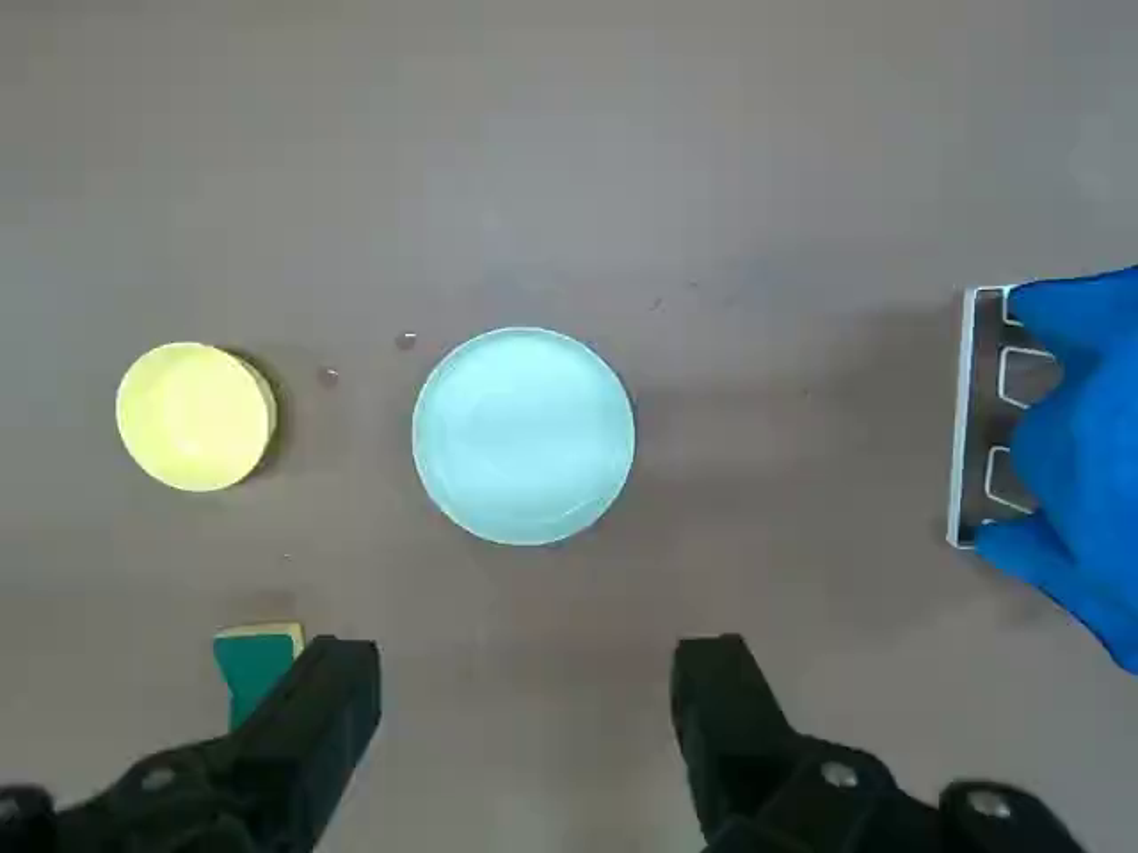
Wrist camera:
What does the dish measure across? Measure in m. -> 0.121 m
Find the distance between the sponge near (258, 654) and the dish near (194, 416). Measure in m. -> 0.212 m
In terms of depth, which comes first from the camera: the small metal rack or the blue cloth? -> the blue cloth
how far between the blue cloth near (1078, 462) and the small metal rack near (977, 420)
Measure in m. -> 0.146 m
